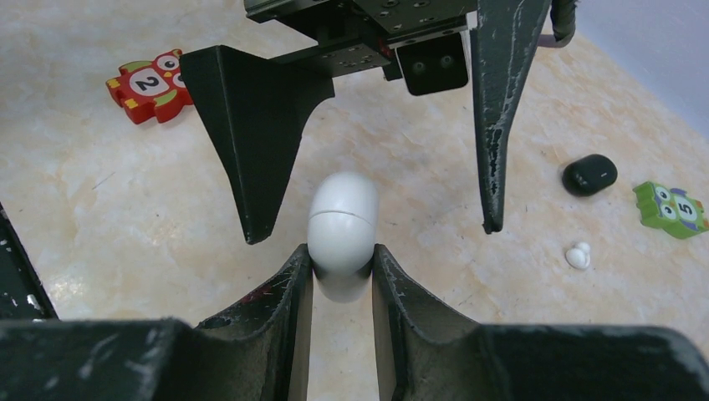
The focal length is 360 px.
### Could you estimate how far the green owl at (x=668, y=210) is from the camera? Measure in cm. Reply in plain English.
It's roughly 38.0cm from the lens.

### Need the white case at (x=342, y=218)'s length. Measure in cm. Reply in plain English.
4.9cm end to end.

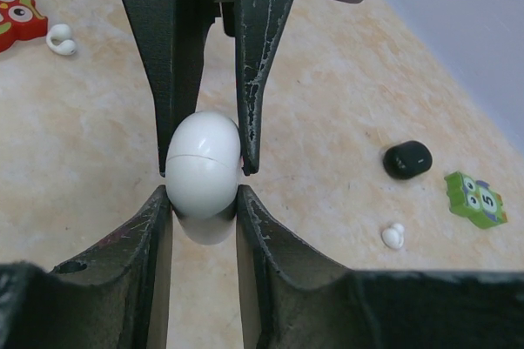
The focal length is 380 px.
### Could you estimate how far the case at (x=200, y=167) is from the camera? Measure in cm. Reply in plain English.
It's roughly 11.7cm from the lens.

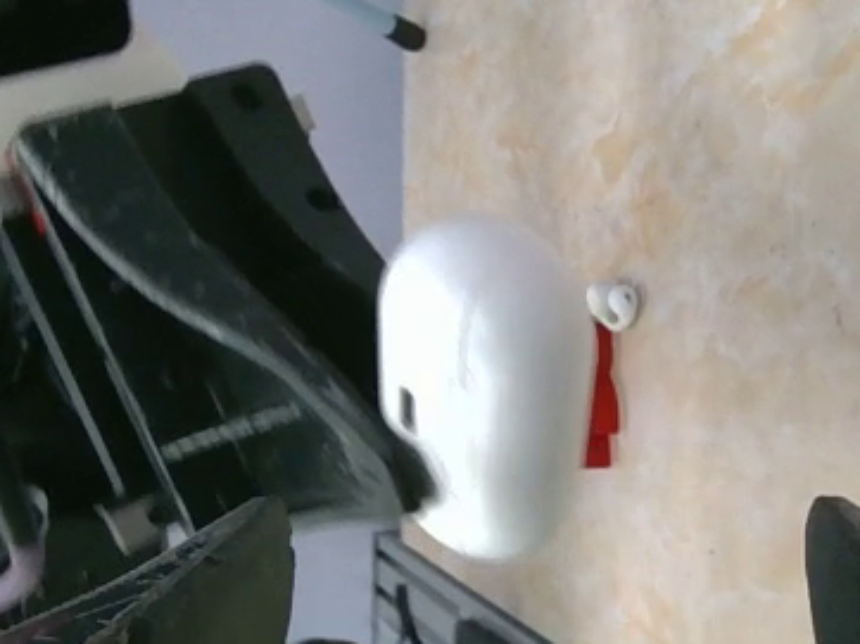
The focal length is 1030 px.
### Could you estimate how far the charging case at (x=485, y=381) is from the camera? Measure in cm. Reply in plain English.
It's roughly 16.3cm from the lens.

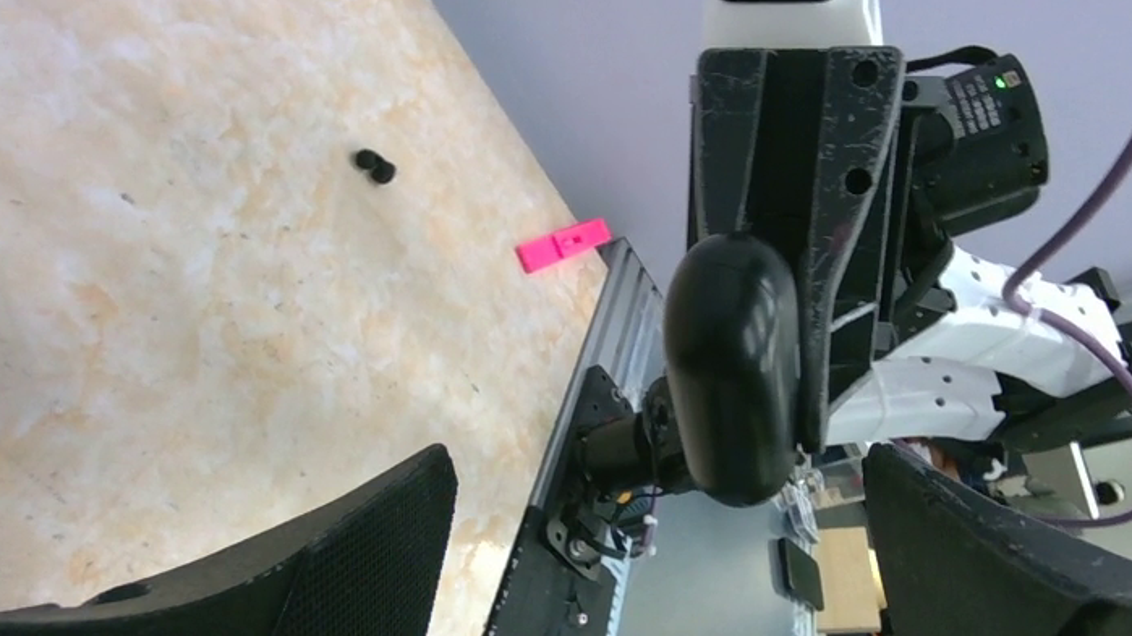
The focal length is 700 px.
### Could you estimate how far the black case at (x=731, y=373) is from the camera? Measure in cm. Reply in plain English.
It's roughly 13.4cm from the lens.

